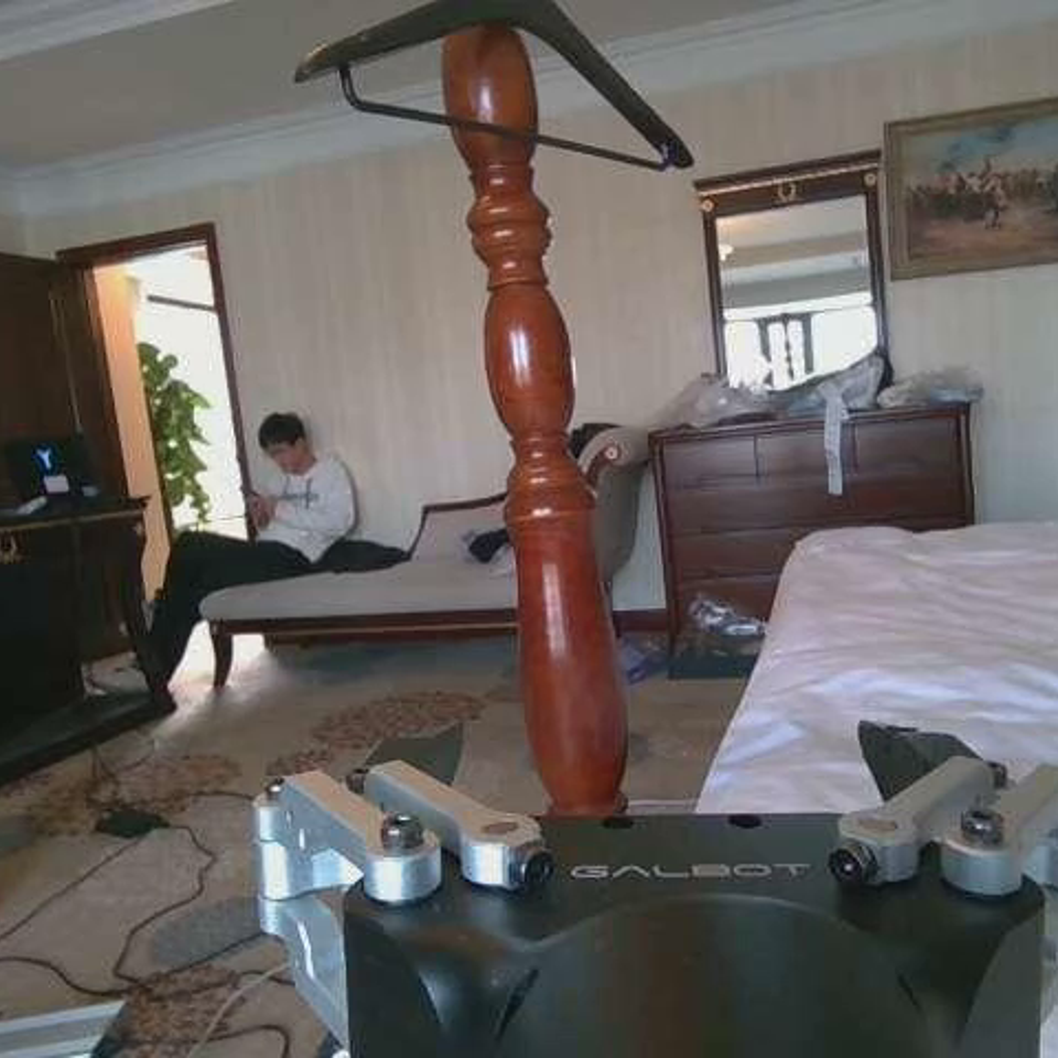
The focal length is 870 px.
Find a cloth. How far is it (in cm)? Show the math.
Pixel: (316, 512)
Edge pixels: (276, 509), (353, 509)
Apparent span = 353 − 276 = 77 px
Actual span ≈ 34.4 cm
Distance = focal length × actual span ÷ apparent span = 870 × 34.4 ÷ 77 = 388.7 cm
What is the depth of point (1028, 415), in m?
3.492
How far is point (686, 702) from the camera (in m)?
2.852
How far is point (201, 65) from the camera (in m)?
3.451
